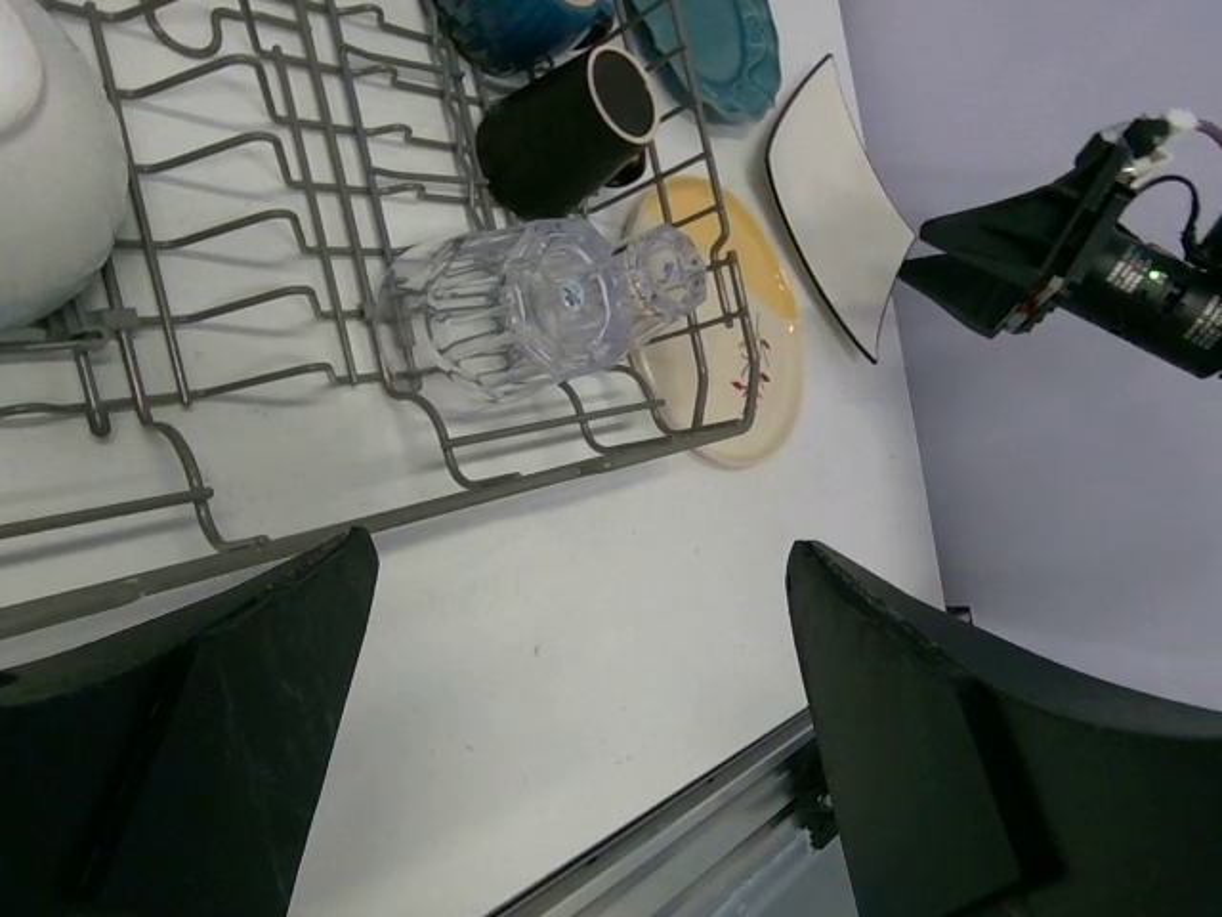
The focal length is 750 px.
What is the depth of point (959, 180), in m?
0.78
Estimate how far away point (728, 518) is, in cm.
52.2
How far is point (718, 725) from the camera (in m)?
0.49
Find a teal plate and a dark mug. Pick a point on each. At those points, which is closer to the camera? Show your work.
Teal plate: at (732, 33), depth ≈ 60.5 cm
Dark mug: at (558, 138), depth ≈ 36.1 cm
Depths: 36.1 < 60.5
Closer: dark mug
